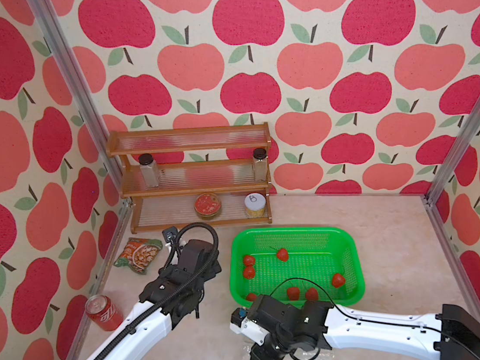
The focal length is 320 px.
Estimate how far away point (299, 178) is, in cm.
121.1
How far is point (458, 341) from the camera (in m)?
0.497
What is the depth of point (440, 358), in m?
0.429
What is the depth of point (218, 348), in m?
0.866
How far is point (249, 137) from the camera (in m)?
1.079
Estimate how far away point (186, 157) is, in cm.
114.5
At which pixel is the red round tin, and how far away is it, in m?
(206, 206), 1.140 m
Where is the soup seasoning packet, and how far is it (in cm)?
(139, 254), 104.2 cm
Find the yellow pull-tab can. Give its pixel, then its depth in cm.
(255, 203), 112.5 cm
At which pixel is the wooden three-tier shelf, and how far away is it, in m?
(195, 176), 1.184 m
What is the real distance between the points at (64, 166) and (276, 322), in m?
0.731
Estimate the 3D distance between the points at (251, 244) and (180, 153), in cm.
42.0
